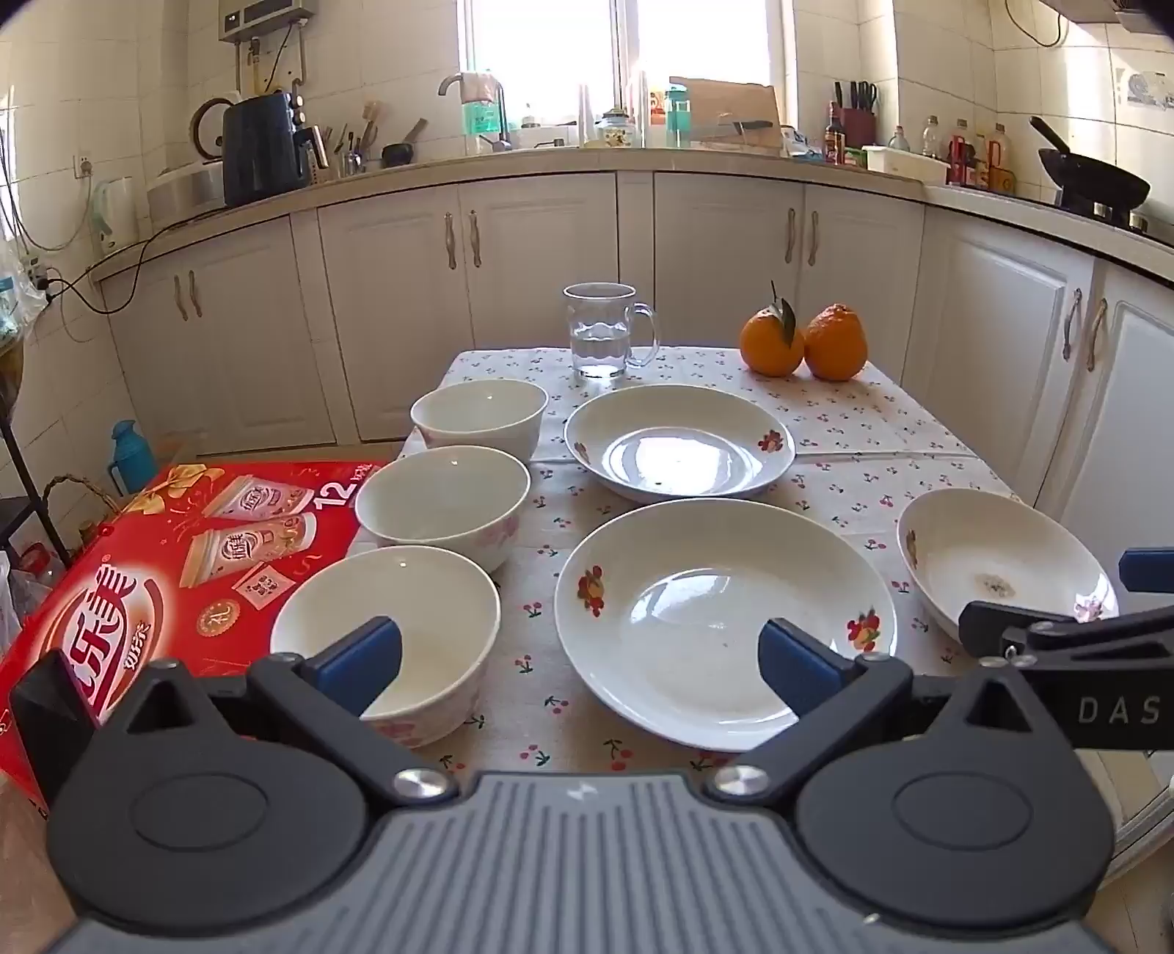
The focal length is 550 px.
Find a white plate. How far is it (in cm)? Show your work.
Location: (654, 442)
Endpoints: (568, 448), (790, 434)
Size in the image = √((790 - 568)² + (448 - 434)²) = 222 px
Real size ≈ 17.9 cm
Distance = focal length × real size / size in the image = 550 × 17.9 / 222 = 44.3 cm
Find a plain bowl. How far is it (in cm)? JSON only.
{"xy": [486, 405], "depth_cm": 46.1}
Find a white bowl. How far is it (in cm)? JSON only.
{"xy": [450, 498], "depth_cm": 36.2}
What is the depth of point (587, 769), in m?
0.219
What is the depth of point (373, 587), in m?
0.267
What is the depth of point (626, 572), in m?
0.313
